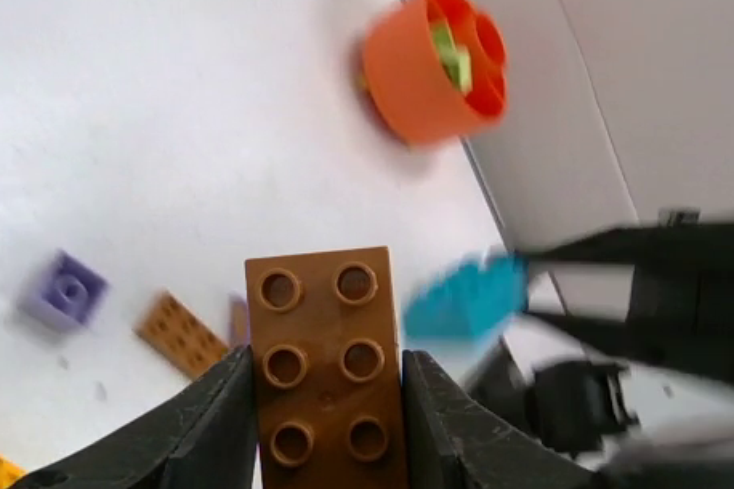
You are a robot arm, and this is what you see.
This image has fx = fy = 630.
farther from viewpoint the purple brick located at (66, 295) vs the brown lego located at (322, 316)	the purple brick
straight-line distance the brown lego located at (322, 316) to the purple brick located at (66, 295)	24.3 centimetres
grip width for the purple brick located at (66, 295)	3.1 centimetres
